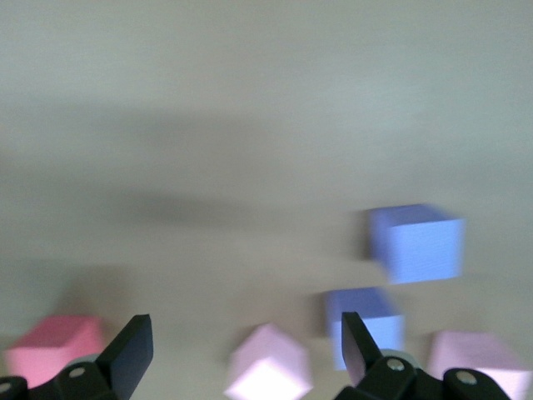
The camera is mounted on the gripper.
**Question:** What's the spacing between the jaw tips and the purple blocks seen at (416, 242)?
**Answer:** about 0.209 meters

